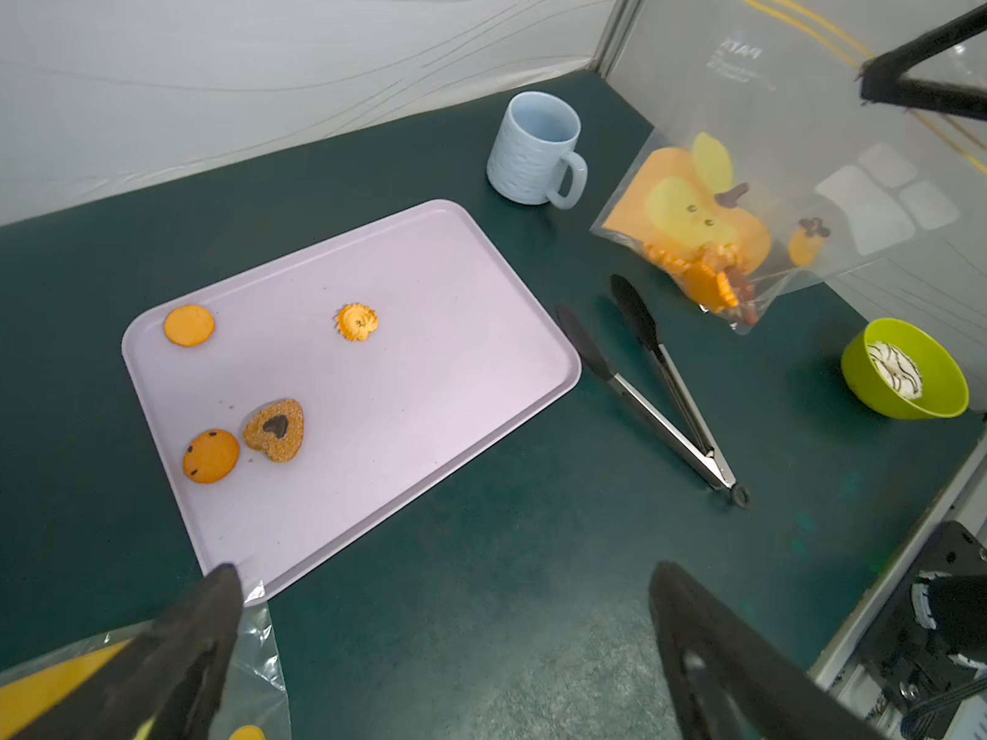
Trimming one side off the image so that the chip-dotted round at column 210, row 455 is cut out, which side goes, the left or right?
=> Left
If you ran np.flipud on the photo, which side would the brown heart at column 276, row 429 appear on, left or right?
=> Left
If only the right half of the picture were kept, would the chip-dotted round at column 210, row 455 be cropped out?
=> Yes
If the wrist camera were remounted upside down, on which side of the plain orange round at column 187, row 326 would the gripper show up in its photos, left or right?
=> Left
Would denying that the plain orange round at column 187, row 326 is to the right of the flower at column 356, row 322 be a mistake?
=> No
